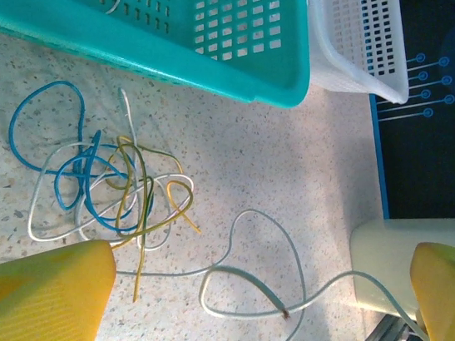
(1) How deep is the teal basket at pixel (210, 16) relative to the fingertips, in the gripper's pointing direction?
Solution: To be level with the teal basket at pixel (210, 16), the gripper must still advance 0.217 m.
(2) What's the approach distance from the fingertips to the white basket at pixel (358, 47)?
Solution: The approach depth from the fingertips to the white basket at pixel (358, 47) is about 0.426 m.
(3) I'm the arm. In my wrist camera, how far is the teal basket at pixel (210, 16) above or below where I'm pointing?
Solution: In gripper coordinates, the vertical delta from the gripper's pointing axis to the teal basket at pixel (210, 16) is 0.043 m up.
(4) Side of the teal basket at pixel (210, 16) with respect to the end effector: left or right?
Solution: The side of the gripper that the teal basket at pixel (210, 16) is on is the left.
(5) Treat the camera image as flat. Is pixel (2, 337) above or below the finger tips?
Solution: In the camera image, pixel (2, 337) is below the finger tips.
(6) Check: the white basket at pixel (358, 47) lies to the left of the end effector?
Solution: no
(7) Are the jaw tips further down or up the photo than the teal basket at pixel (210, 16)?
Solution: The jaw tips are further down in the photo.
